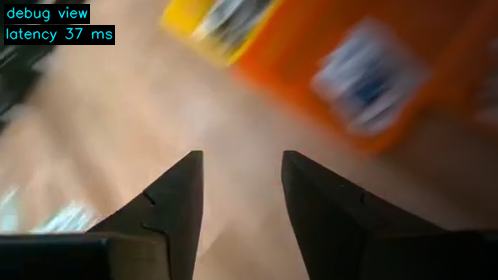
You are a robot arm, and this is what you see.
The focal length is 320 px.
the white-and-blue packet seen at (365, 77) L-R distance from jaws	right by 9 centimeters
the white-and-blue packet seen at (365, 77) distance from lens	21 centimeters
